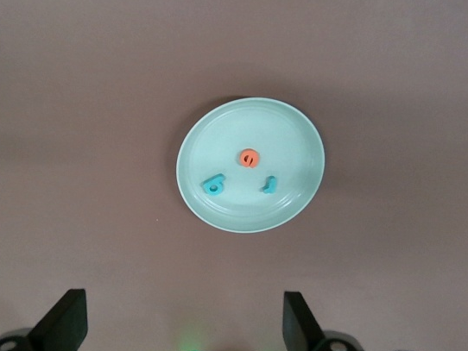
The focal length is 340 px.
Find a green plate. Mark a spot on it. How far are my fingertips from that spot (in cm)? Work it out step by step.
Where the fingertips would meet: pixel (188, 298), depth ≈ 16.4 cm
Green plate: pixel (231, 202), depth ≈ 49.1 cm
Forward = object depth - fingertip depth = 49.1 - 16.4 = 32.7 cm
Right of the fingertips ≈ 4.2 cm
Down from the fingertips ≈ -2.3 cm
Total distance = sqrt(forward^2 + right^2 + down^2) = sqrt(32.7^2 + 4.2^2 + (-2.3)^2) = 33.0 cm
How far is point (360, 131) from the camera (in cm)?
45.6
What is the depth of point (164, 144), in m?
0.453
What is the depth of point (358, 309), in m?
0.604
